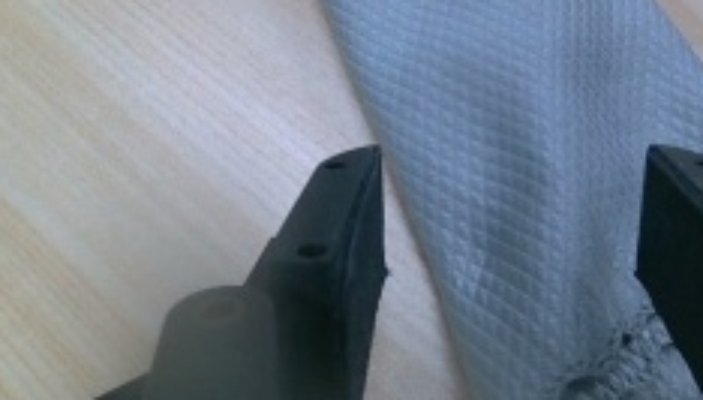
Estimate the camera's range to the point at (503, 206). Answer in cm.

12.0 centimetres

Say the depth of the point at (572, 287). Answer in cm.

10.8 centimetres

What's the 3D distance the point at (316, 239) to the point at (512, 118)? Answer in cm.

6.3 centimetres

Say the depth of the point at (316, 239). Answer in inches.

2.9 inches

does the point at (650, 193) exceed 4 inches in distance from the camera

no

